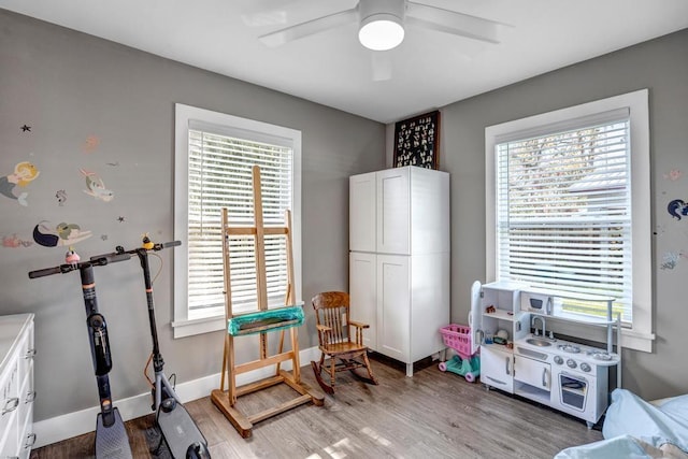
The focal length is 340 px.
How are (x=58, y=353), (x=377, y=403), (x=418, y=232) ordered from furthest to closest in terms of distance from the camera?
(x=418, y=232) → (x=377, y=403) → (x=58, y=353)

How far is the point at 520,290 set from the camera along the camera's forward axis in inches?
115

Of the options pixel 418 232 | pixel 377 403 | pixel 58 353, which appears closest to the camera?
pixel 58 353

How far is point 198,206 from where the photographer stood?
289 centimetres

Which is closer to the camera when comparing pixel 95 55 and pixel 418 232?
pixel 95 55

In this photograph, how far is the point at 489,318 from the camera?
3.16 m

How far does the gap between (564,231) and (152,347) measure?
3523 millimetres

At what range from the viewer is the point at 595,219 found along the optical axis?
2715 mm

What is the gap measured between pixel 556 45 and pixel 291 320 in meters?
2.95

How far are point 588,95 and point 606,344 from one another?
1986mm

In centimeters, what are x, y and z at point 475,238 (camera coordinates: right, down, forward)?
(136, 9, 350)

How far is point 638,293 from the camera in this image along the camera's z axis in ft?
8.18

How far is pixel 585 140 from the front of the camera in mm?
2783

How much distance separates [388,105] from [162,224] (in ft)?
8.38

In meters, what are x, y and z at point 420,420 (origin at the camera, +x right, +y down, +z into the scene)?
(0.58, 1.44, 2.56)

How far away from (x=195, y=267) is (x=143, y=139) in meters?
1.09

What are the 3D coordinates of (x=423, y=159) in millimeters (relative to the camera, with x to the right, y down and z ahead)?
(916, -810, 3945)

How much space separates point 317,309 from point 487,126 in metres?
2.48

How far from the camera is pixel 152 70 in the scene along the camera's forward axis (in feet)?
8.77

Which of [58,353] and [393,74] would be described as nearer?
[58,353]

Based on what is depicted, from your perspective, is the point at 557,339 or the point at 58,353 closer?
the point at 58,353

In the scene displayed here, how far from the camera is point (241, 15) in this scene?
219 cm

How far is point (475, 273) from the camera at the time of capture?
11.5 ft
